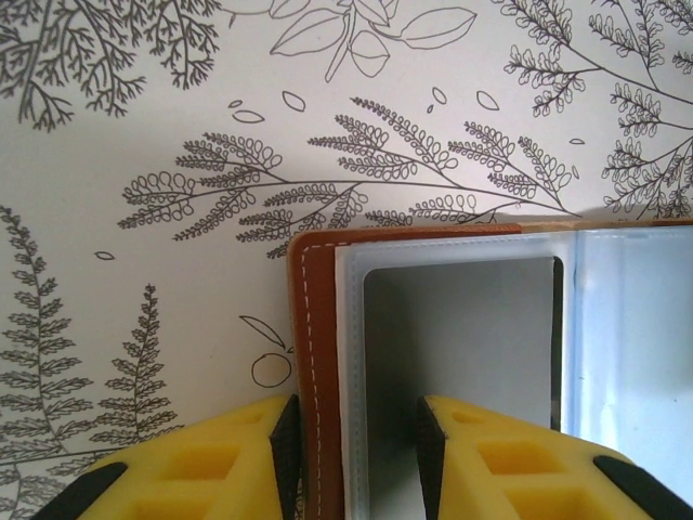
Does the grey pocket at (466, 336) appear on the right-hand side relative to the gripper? yep
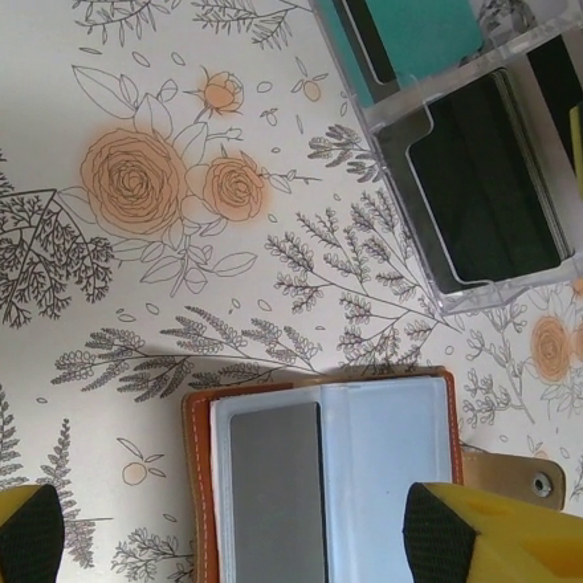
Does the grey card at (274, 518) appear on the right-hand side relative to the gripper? yep
